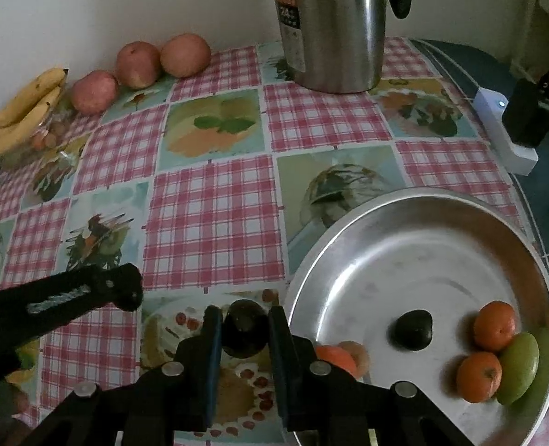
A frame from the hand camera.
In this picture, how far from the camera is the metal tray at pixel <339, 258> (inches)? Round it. It's roughly 8 in from the lens.
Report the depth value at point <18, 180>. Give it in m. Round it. Its depth is about 0.32 m.
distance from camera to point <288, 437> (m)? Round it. That's 0.13 m.
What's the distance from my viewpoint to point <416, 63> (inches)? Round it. 13 in or so.
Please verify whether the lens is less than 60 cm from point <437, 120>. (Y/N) Y
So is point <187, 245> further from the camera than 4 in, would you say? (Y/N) Y
